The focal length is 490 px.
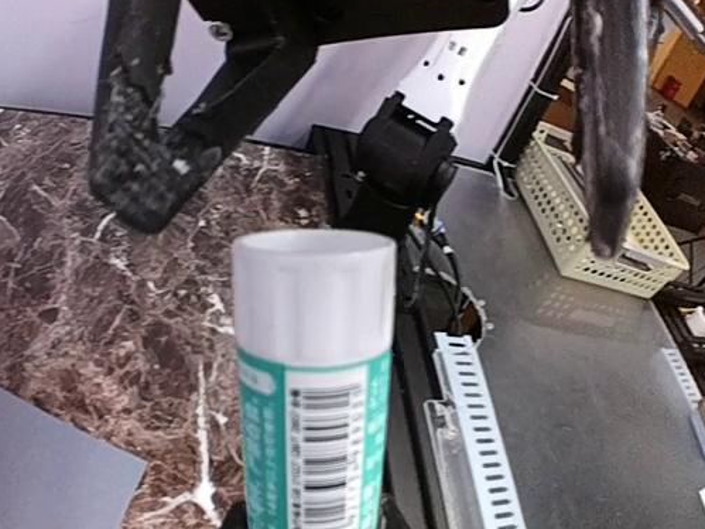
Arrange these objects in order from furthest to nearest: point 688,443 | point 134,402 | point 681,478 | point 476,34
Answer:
1. point 688,443
2. point 681,478
3. point 476,34
4. point 134,402

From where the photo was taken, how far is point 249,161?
53.6 cm

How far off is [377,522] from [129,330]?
30.8 centimetres

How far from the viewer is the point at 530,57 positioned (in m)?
0.604

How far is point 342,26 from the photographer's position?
0.375ft

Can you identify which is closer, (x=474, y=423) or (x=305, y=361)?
(x=305, y=361)

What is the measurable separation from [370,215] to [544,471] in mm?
283

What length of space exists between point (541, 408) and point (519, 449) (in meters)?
0.058

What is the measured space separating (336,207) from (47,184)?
0.998 feet

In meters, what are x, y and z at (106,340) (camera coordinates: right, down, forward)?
(-0.180, 0.056, 0.322)

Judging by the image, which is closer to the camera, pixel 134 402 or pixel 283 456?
pixel 283 456

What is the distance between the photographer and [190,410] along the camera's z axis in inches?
12.17

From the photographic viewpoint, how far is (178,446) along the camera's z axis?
11.35 inches

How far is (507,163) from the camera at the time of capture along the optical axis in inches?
27.83

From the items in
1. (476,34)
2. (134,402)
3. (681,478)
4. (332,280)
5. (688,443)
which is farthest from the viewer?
(688,443)

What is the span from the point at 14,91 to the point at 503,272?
677 millimetres

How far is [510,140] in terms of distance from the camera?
683mm

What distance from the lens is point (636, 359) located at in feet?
1.716

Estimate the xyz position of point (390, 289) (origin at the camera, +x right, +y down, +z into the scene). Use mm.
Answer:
(5, 3, 67)

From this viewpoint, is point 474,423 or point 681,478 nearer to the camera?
point 474,423

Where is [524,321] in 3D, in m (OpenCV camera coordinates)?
(0.186, 0.061, 0.498)

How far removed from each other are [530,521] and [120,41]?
0.398m

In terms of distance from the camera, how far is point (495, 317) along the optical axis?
484 millimetres
